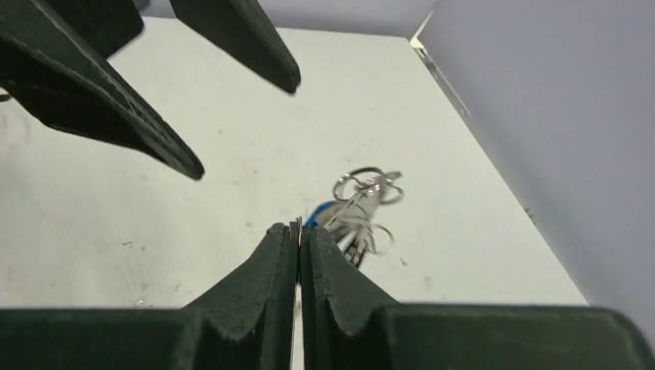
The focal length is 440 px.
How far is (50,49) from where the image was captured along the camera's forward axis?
4.71 inches

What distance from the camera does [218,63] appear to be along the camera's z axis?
63.1 centimetres

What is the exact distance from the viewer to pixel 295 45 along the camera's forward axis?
2.417 ft

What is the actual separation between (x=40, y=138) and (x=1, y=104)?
61 millimetres

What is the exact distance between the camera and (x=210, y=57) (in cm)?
63.2

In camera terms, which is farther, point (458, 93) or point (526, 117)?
point (458, 93)

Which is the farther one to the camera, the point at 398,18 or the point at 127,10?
the point at 398,18

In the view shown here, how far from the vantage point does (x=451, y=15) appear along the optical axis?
2.815 feet

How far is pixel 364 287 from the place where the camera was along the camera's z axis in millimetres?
91

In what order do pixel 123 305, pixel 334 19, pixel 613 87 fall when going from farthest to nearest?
pixel 334 19 > pixel 613 87 > pixel 123 305

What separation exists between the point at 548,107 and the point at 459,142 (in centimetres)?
14.7

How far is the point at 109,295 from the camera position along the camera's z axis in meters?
0.39

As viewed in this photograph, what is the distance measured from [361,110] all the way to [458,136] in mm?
189

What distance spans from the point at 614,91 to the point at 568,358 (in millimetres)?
727

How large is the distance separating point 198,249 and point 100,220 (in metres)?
0.10

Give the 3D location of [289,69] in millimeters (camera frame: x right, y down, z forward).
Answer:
(-14, -41, 156)

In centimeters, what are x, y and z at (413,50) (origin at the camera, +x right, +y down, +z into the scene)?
(17.2, -27.1, 89.2)

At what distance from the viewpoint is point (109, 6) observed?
170 millimetres

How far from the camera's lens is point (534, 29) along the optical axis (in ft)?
2.36

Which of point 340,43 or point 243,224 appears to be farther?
point 340,43

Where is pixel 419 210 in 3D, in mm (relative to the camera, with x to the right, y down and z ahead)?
(127, 36, 621)

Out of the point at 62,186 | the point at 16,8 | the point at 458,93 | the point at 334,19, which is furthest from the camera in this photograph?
the point at 458,93

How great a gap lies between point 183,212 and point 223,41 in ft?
1.09
